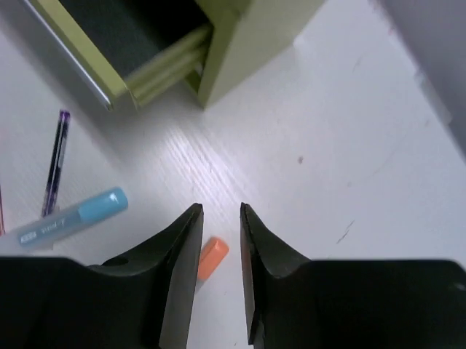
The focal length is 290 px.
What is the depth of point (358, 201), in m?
0.37
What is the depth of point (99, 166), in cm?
30.1
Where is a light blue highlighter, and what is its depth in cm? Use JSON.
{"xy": [69, 218], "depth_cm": 27.4}
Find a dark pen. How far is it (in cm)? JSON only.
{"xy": [55, 163], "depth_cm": 28.9}
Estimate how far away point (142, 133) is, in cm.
31.3
